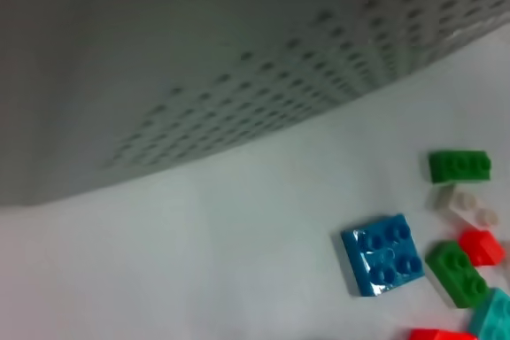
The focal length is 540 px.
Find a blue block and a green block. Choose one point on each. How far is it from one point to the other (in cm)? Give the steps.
Blue block: at (384, 259), depth ≈ 24.5 cm
Green block: at (448, 261), depth ≈ 26.1 cm
Difference in the image plane ≈ 3.5 cm
Depth difference = 26.1 − 24.5 = 1.6 cm
Total distance = √(difference in the image plane² + depth difference²) = √(3.5² + 1.6²) = 3.8 cm
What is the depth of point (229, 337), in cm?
22.0
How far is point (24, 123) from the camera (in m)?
0.099
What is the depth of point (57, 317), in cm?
19.6
